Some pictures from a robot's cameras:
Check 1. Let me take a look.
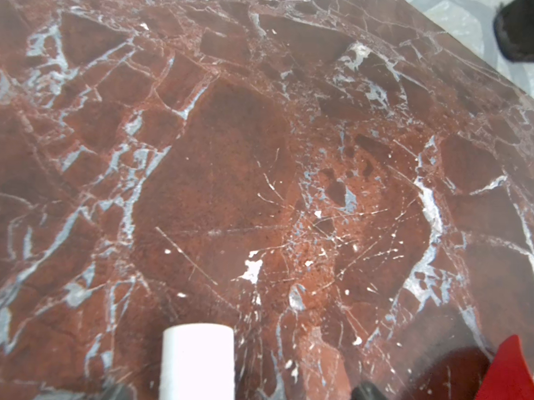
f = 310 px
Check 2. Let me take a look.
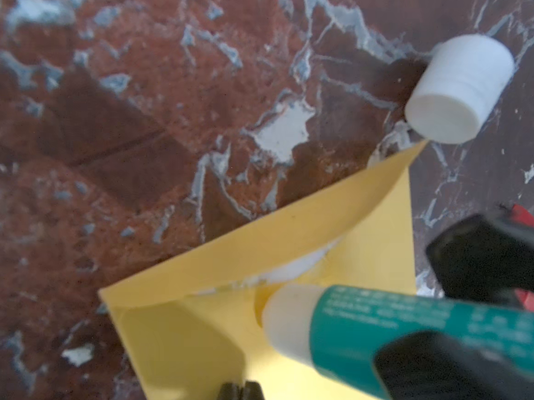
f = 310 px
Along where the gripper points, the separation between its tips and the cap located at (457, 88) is 39 mm.
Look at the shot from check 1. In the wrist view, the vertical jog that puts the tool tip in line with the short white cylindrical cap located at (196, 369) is 10 mm up.
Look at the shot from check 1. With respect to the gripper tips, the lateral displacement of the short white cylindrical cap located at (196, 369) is 13 mm left.
